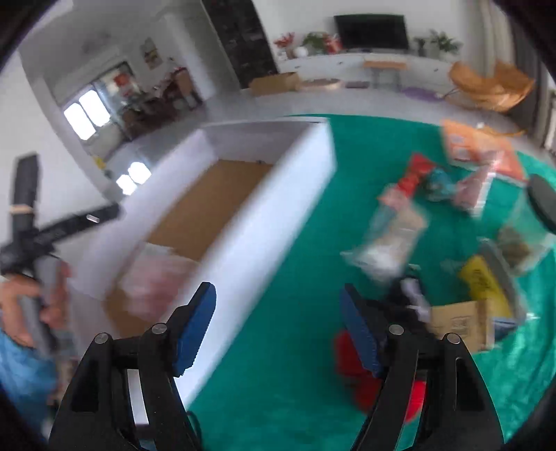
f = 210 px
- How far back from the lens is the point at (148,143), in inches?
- 121.2in
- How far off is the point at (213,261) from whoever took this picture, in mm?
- 182mm
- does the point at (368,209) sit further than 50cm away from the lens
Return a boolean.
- False
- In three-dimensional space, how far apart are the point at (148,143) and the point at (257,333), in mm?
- 3970mm
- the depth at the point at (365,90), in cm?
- 187.0cm
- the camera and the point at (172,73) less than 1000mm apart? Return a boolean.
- False
